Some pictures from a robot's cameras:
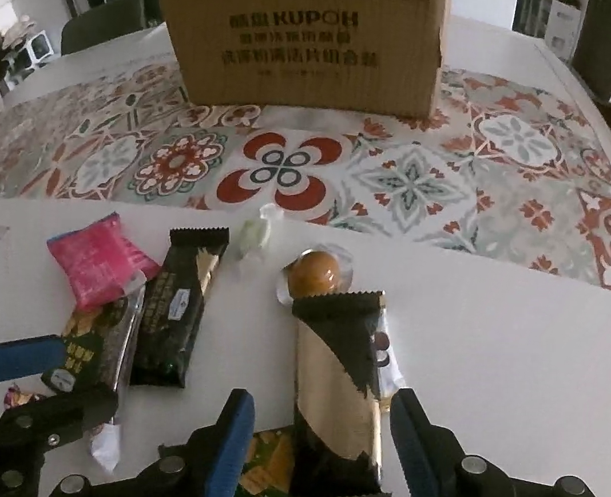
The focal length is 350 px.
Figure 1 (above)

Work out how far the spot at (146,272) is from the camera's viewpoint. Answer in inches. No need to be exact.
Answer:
8 inches.
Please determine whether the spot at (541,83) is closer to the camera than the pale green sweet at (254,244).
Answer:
No.
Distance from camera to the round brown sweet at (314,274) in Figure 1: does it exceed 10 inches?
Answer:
No.
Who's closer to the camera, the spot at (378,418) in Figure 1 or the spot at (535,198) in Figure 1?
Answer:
The spot at (378,418) in Figure 1.
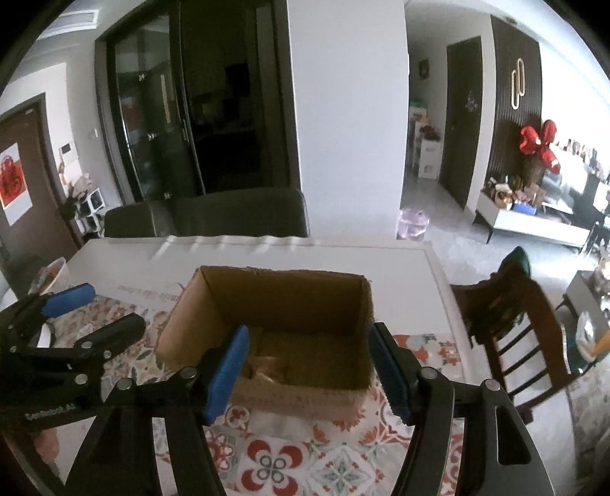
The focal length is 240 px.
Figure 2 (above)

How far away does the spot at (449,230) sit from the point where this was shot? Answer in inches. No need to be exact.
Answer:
77 inches.
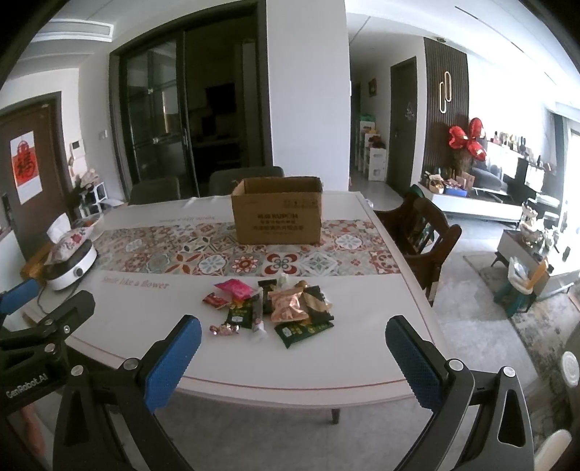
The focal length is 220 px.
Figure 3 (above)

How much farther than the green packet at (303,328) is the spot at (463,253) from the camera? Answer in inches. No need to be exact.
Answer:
53 inches.
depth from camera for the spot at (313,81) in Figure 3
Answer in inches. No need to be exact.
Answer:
53 inches.
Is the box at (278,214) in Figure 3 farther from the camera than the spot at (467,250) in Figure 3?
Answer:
No.
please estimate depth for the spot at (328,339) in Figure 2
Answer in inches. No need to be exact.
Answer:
14 inches.
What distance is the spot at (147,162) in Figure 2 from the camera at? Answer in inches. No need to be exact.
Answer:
55 inches.
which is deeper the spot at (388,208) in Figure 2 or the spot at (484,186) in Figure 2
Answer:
The spot at (484,186) in Figure 2.
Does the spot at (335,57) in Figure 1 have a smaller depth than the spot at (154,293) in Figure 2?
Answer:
Yes.
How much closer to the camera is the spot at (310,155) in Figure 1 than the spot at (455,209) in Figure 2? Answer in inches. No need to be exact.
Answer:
80 inches.
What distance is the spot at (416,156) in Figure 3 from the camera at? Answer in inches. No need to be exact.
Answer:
95 inches.
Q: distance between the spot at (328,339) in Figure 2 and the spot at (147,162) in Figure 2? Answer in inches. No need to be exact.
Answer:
74 inches.
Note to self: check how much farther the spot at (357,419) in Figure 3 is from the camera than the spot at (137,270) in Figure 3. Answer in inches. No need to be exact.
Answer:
6 inches.
